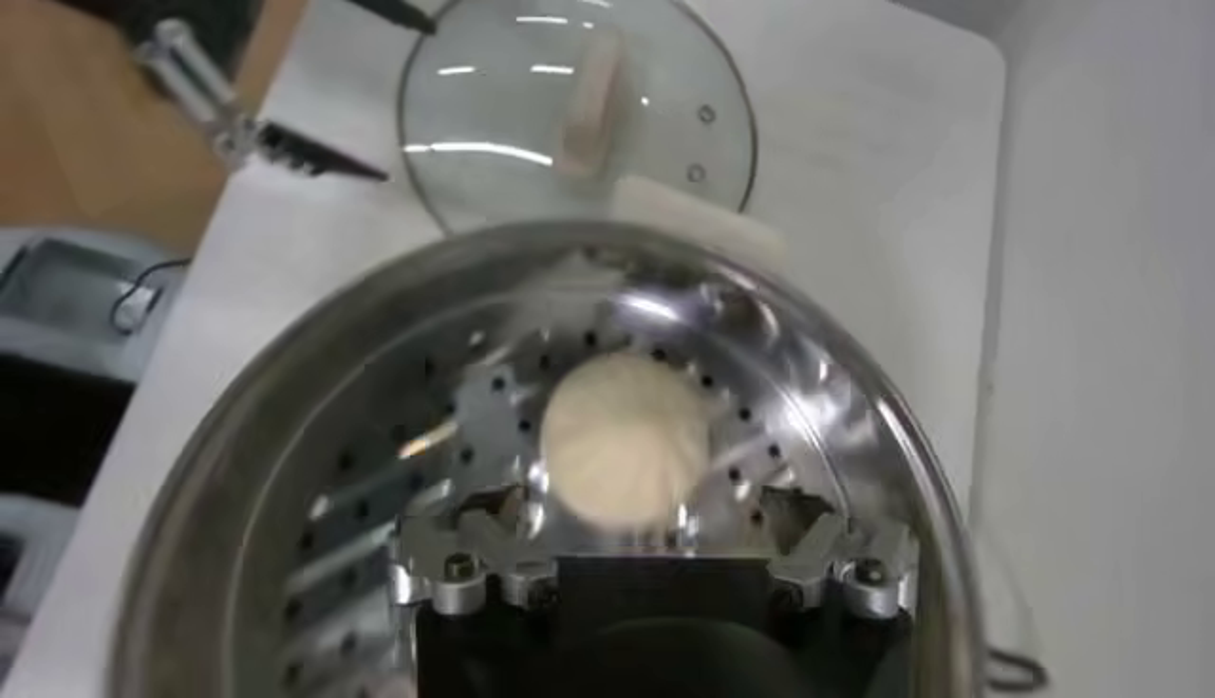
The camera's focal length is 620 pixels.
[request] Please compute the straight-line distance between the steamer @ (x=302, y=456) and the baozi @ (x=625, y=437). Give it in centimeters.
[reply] 13.9
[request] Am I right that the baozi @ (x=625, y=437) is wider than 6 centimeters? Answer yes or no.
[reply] yes
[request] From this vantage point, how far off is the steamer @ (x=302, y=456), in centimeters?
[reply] 26.5
